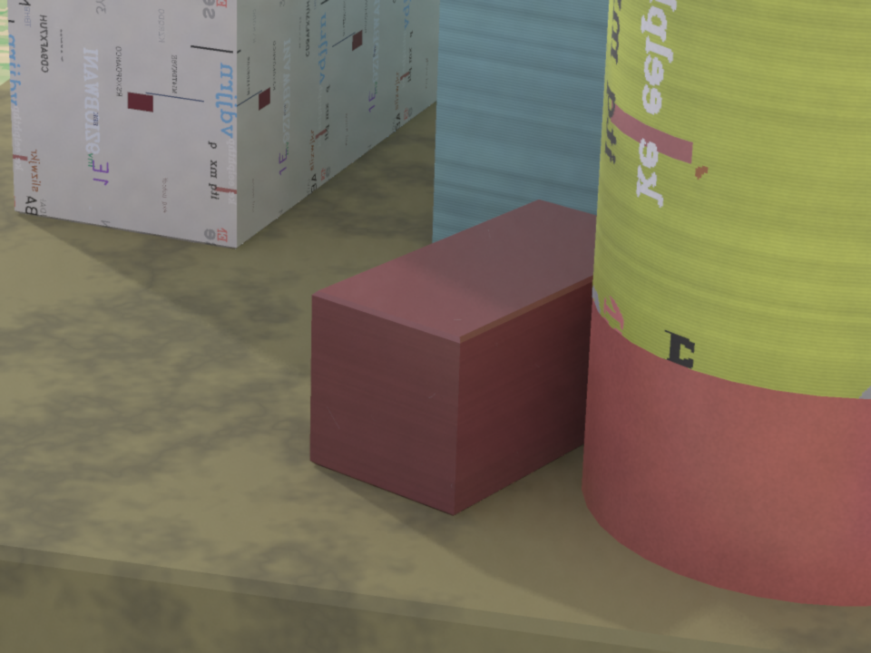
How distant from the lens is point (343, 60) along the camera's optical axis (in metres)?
0.639

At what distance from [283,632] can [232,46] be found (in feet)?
0.591

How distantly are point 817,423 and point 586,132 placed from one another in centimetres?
15.3

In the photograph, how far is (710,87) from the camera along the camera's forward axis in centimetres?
41.6

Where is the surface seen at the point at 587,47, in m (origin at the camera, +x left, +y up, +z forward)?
(-0.034, 0.062, 0.557)

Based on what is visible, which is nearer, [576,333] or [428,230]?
[576,333]

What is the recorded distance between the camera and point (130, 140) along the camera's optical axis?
596 mm

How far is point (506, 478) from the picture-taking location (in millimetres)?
479

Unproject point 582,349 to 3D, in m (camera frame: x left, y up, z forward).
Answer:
(-0.029, -0.005, 0.488)

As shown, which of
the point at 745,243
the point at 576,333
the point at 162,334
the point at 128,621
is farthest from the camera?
the point at 162,334

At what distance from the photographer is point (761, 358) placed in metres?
0.426

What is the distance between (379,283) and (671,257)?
0.229ft

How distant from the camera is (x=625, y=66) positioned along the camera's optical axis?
434mm

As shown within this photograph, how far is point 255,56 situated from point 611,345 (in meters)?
0.168

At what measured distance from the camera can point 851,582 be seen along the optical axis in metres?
0.438

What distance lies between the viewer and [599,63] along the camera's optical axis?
1.829 ft

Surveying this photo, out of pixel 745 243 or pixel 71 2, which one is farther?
pixel 71 2
